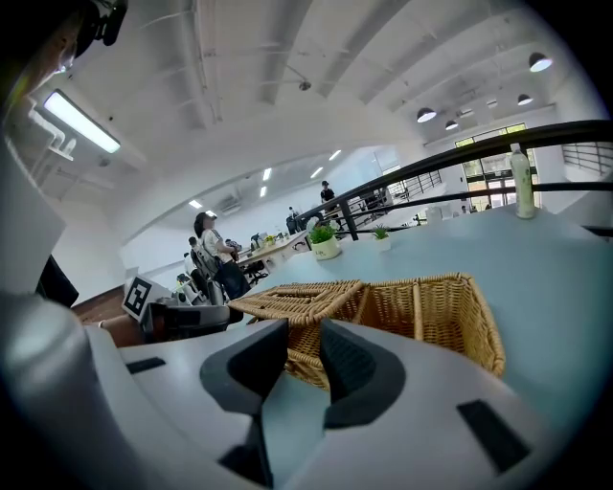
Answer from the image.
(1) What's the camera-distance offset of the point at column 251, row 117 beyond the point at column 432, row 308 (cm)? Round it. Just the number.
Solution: 201
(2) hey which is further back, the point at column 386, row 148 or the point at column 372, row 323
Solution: point at column 386, row 148
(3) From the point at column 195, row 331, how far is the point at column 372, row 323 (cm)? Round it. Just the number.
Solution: 24
